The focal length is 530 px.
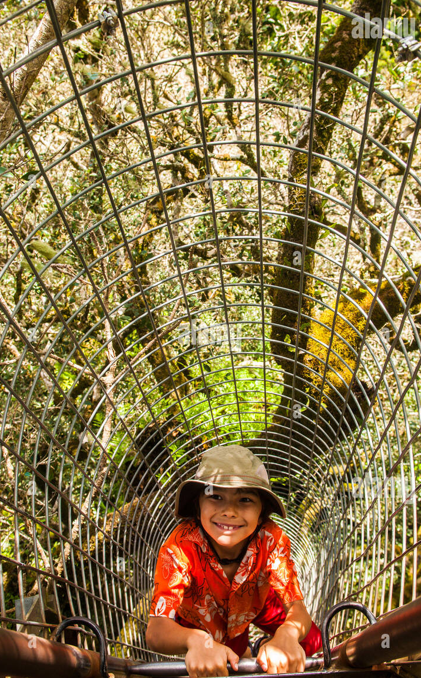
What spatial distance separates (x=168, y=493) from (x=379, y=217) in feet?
7.61

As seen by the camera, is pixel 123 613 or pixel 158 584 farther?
pixel 123 613

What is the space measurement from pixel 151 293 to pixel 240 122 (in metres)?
1.30

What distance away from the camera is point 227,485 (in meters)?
1.67

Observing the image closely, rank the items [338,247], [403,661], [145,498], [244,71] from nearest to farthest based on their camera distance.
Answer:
[403,661]
[145,498]
[244,71]
[338,247]

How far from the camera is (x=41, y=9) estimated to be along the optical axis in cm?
283

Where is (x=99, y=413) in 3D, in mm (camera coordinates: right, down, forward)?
(-734, 495, 3509)

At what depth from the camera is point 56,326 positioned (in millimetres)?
3536

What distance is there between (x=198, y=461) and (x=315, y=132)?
5.54 feet

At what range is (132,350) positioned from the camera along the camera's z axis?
11.1 ft

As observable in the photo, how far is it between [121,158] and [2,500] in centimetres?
281

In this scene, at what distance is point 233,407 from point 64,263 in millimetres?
1395

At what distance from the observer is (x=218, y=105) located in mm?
3752

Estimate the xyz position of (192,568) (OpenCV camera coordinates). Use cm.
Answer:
(-6, 75, 172)

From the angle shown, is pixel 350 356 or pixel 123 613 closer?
pixel 123 613

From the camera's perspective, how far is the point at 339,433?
2.75 metres

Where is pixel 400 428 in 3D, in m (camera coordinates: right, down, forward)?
(1.51, 0.71, 4.22)

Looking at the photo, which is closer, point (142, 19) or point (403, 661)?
point (403, 661)

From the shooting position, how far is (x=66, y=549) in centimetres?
301

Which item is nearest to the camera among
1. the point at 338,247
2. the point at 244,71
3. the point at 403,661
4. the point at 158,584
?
the point at 403,661

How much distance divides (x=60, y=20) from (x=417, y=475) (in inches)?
141

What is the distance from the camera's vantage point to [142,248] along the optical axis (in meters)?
3.14

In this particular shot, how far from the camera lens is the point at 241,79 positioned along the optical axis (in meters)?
3.80
